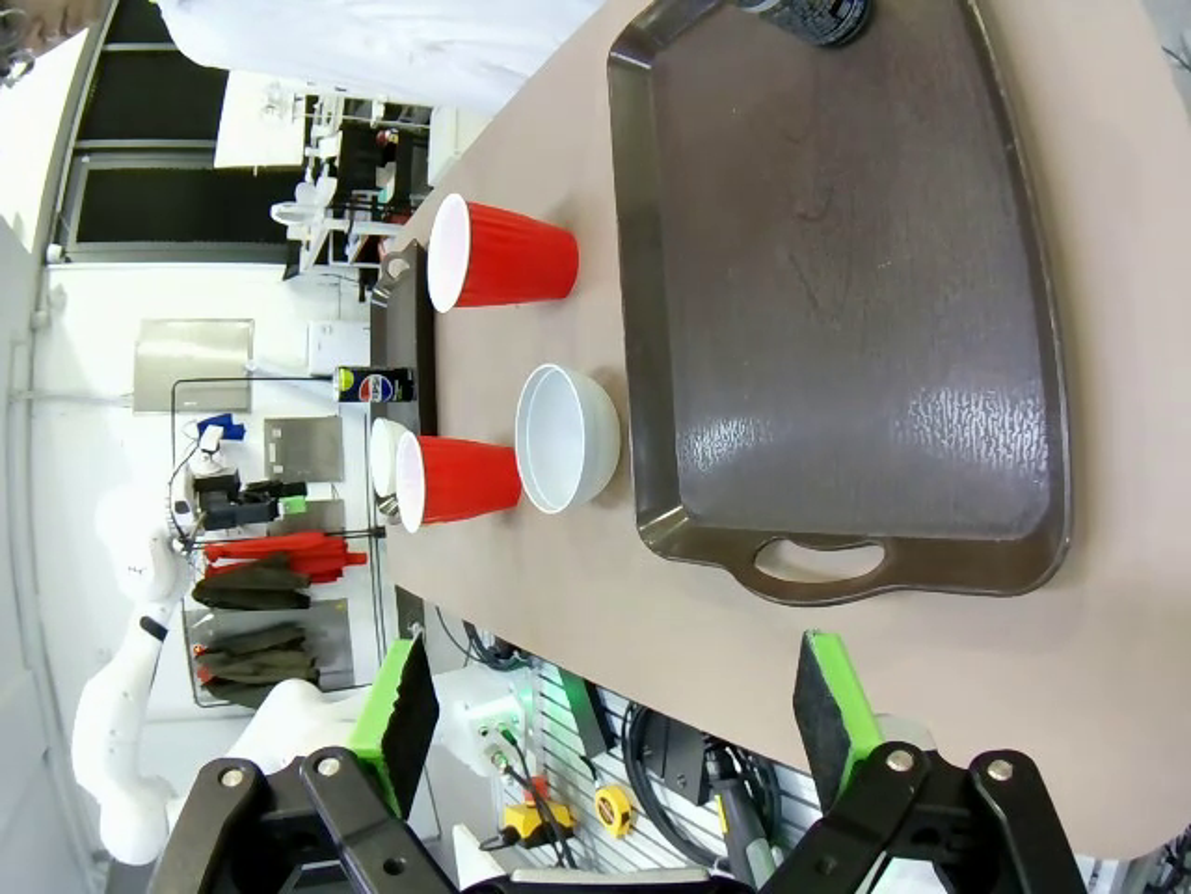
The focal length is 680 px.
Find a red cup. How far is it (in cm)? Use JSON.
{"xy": [494, 256], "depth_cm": 49.8}
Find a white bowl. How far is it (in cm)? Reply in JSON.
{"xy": [378, 438], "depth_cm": 96.4}
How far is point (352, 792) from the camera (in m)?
0.095
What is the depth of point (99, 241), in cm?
322.3
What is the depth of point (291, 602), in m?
3.749
